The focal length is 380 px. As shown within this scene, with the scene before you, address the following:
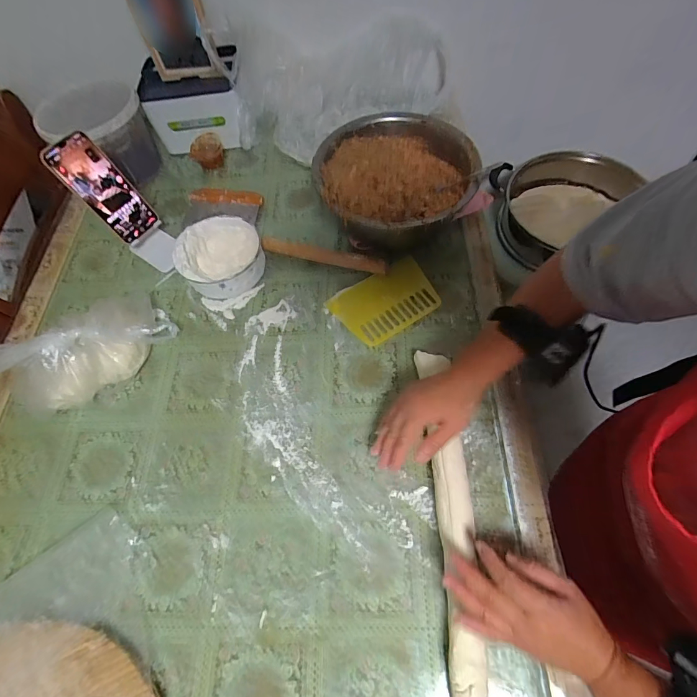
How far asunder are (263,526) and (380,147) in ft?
2.064

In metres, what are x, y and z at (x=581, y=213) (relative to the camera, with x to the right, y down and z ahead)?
(0.580, -0.332, 0.940)

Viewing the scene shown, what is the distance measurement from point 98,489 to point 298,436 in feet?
0.926

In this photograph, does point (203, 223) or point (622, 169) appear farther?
point (622, 169)

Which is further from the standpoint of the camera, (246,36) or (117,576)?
(246,36)

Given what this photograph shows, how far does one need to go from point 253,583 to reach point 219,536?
0.072 m

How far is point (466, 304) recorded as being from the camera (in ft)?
2.000

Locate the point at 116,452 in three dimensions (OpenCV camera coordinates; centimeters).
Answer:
(-33.2, 15.1, 54.4)

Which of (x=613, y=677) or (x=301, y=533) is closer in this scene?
(x=613, y=677)

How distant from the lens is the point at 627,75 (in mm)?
833

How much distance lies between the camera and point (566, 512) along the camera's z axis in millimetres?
684

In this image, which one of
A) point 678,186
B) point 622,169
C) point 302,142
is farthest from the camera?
point 622,169

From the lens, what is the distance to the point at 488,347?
0.433 m

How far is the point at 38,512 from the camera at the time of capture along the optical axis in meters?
0.512

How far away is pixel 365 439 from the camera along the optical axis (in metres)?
0.520

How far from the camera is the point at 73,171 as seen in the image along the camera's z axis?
584 millimetres

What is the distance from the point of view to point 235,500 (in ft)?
1.625

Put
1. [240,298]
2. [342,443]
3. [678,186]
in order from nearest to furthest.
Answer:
1. [678,186]
2. [342,443]
3. [240,298]

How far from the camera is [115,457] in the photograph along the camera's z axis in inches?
21.29

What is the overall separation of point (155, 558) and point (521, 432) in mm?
500

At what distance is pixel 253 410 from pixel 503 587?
1.228 feet

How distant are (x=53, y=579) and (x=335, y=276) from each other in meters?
0.559

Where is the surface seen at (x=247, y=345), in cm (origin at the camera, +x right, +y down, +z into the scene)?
(-15.8, -0.3, 60.0)
